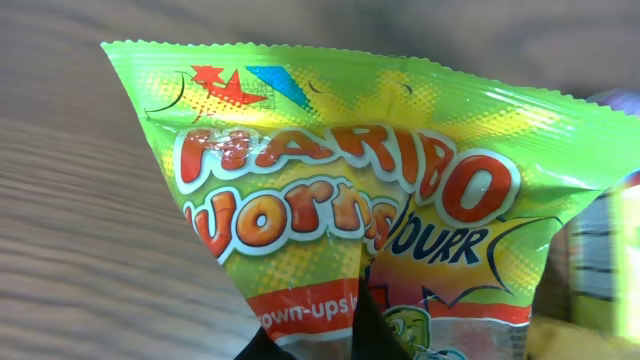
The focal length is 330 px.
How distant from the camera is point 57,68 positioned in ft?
0.620

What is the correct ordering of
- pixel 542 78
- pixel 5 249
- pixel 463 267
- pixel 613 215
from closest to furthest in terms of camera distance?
pixel 463 267 < pixel 613 215 < pixel 5 249 < pixel 542 78

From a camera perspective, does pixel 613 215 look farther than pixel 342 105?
Yes

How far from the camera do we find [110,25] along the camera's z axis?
0.640ft

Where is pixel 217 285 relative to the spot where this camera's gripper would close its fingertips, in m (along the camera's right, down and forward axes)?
(-0.053, 0.020, 0.072)

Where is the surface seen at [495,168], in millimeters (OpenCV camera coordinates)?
(58, -4, 108)

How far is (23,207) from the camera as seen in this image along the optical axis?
0.173 metres

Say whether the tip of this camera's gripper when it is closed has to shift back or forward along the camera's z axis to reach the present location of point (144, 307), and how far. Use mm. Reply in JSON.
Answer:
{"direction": "forward", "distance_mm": 69}

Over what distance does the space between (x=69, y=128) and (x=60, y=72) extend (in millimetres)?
36

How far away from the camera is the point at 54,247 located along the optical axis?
0.554ft

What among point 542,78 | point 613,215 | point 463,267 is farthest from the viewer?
point 542,78

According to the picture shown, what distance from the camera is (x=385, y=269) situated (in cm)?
9.8

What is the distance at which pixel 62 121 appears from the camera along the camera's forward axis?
0.182 metres

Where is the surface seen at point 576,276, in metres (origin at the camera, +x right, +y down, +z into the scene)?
(0.131, 0.049, 0.166)

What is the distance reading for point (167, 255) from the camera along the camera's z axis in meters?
0.169

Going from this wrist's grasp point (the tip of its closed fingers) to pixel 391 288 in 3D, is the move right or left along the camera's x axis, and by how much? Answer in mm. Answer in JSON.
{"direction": "right", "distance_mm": 22}

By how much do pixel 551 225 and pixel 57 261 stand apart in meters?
0.225

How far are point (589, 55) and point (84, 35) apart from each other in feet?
1.011

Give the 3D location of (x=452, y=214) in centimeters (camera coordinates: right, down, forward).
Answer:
(4.2, 1.1, 10.4)

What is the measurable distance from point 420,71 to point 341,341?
0.288ft

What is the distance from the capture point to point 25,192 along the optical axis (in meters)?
0.174

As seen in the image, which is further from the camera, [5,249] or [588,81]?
[588,81]

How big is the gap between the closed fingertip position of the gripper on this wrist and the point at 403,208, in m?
0.037

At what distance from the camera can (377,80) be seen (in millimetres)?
110

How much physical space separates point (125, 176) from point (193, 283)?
2.75 inches

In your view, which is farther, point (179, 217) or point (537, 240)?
point (179, 217)

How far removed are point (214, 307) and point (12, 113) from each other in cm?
16.0
